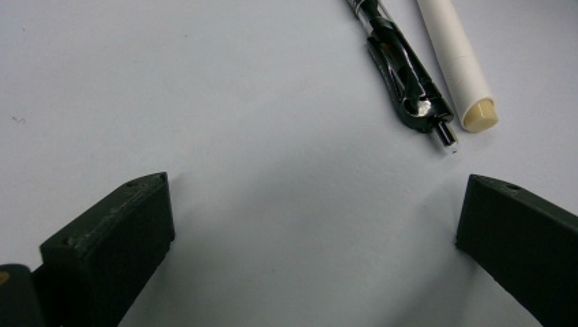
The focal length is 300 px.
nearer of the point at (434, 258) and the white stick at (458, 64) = point at (434, 258)
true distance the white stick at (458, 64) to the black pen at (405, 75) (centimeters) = 2.1
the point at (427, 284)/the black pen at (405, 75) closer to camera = point at (427, 284)
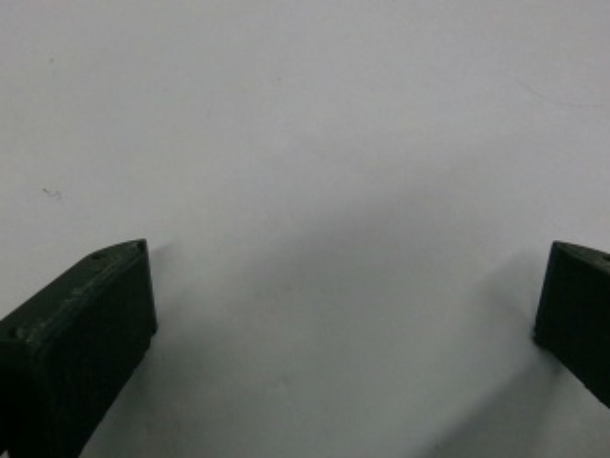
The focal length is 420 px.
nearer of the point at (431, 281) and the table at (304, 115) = point at (431, 281)
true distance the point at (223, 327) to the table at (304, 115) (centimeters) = 6.9
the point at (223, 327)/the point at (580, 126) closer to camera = point at (223, 327)
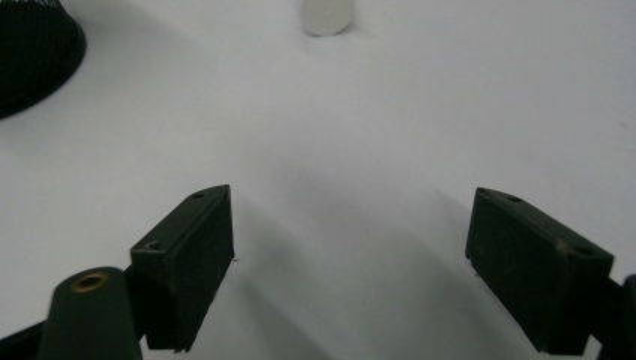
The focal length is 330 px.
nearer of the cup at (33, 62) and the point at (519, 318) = point at (519, 318)
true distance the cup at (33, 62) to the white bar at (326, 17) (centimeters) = 13.5
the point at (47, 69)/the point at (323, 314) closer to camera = point at (323, 314)
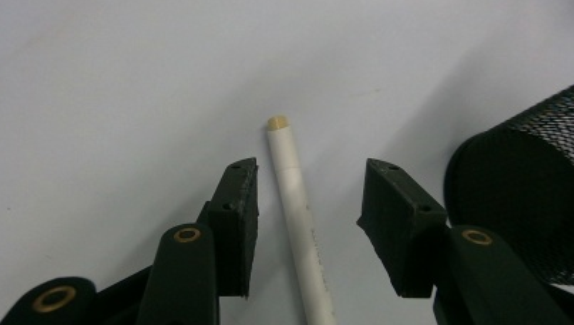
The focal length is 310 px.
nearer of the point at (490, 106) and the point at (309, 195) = point at (309, 195)
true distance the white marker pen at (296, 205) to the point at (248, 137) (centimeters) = 4.5
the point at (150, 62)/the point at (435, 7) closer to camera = point at (150, 62)
